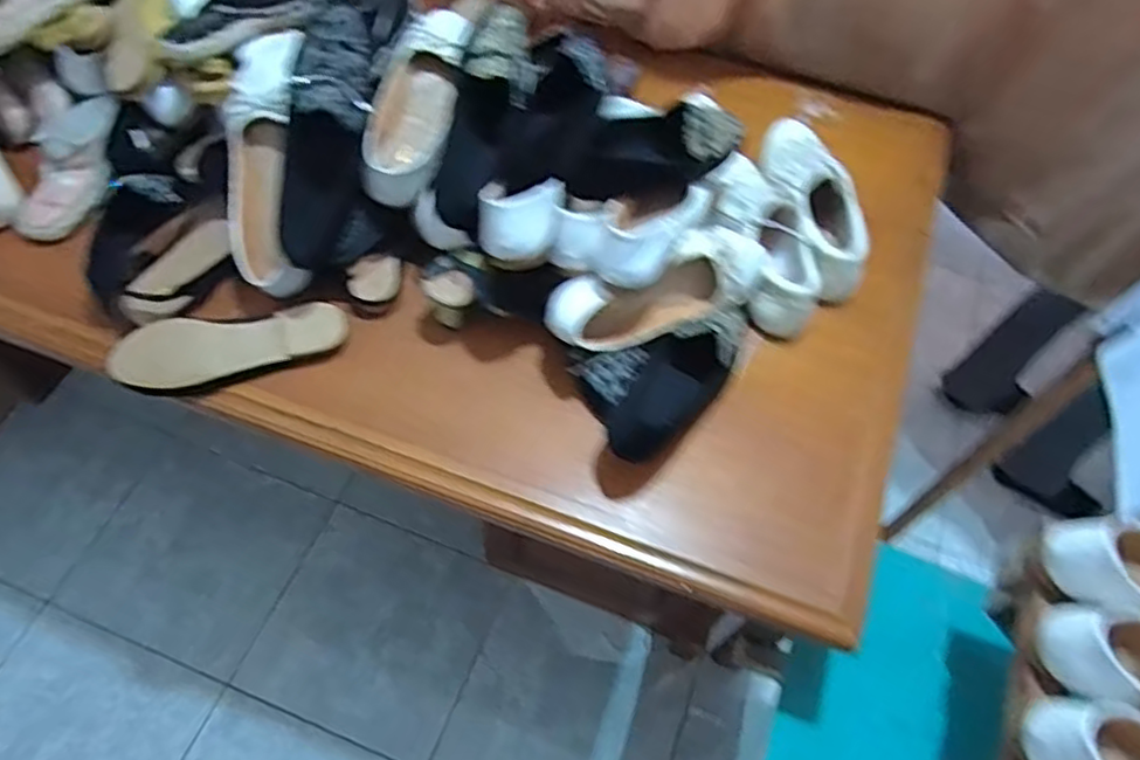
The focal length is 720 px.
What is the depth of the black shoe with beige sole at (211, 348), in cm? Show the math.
Edge pixels: (104, 361), (349, 334)
Physical size across the line of sight ≈ 26.1 cm
Apparent size = √((349 - 104)² + (361 - 334)²) = 246 px
Depth = focal length · physical size / apparent size = 720 · 26.1 / 246 = 76.4 cm
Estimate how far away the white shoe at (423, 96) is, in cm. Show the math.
Edge pixels: (441, 8), (386, 206)
Physical size across the line of sight ≈ 22.4 cm
Apparent size = √((441 - 386)² + (206 - 8)²) = 205 px
Depth = focal length · physical size / apparent size = 720 · 22.4 / 205 = 78.7 cm
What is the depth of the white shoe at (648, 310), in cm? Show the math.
Edge pixels: (544, 326), (764, 249)
Physical size across the line of sight ≈ 24.0 cm
Apparent size = √((764 - 544)² + (326 - 249)²) = 233 px
Depth = focal length · physical size / apparent size = 720 · 24.0 / 233 = 74.2 cm
